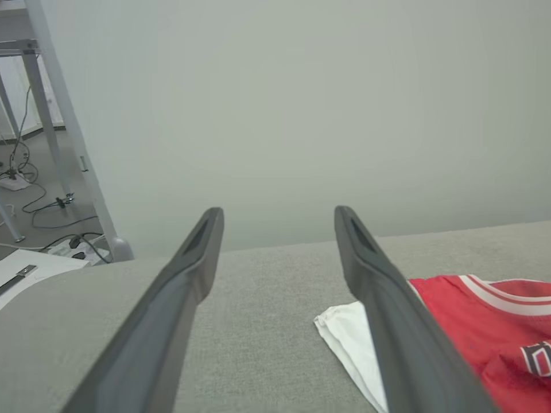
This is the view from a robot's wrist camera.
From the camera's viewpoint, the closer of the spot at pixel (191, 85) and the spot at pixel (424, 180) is the spot at pixel (191, 85).
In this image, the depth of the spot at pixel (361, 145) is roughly 579 mm.
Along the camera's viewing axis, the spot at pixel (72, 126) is 527 mm out.
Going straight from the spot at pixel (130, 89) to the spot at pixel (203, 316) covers 430 mm.
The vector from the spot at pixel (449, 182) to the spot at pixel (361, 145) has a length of 234 mm.
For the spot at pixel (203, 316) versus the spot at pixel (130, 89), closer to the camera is the spot at pixel (203, 316).
